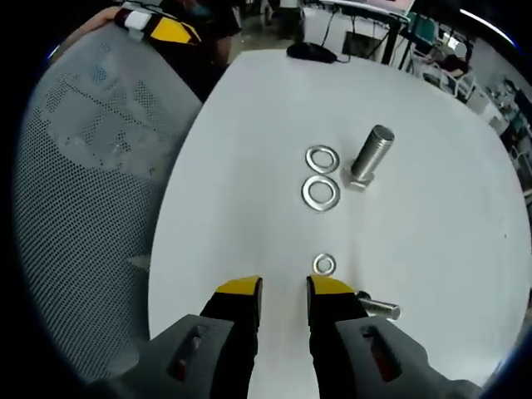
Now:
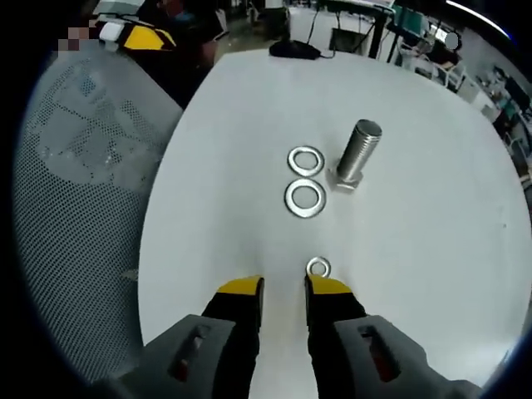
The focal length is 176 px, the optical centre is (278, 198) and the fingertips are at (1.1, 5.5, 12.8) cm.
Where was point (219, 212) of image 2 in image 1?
[236, 204]
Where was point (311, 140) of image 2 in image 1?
[327, 140]
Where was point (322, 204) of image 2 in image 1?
[336, 199]
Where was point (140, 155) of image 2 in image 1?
[150, 146]
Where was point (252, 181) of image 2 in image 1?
[270, 175]
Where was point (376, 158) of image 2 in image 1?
[388, 160]
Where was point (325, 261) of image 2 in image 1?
[330, 258]
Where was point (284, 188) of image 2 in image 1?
[301, 183]
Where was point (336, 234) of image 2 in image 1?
[347, 230]
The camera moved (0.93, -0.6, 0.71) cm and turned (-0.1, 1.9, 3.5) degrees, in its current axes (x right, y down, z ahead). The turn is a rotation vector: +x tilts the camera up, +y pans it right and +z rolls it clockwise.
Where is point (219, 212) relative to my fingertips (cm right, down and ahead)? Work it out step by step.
Match in image 1: (236, 204)
Lens distortion: too large to triangulate
Estimated depth: about 14.8 cm
Right of the camera: about -5.2 cm
Down from the camera: about 1.2 cm
Offset = (right, down, depth) - fingertips = (-5.2, 1.2, 14.8) - (1.1, 5.5, 12.8) = (-6.3, -4.3, 2.0) cm
Between the fingers? no
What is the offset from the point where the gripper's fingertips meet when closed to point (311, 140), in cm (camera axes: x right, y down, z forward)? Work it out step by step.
Match in image 1: (327, 140)
Lens distortion: small
Corrected for the turn = (327, 140) rotated by (0.1, -1.9, -3.5) degrees = (317, 137)
Parallax in x = 317 - 311 = 6 px, too small to triangulate
Estimated depth: about 17.8 cm
Right of the camera: about 3.5 cm
Down from the camera: about -6.2 cm
Offset = (right, down, depth) - fingertips = (3.5, -6.2, 17.8) - (1.1, 5.5, 12.8) = (2.4, -11.7, 5.0) cm
Between the fingers? no
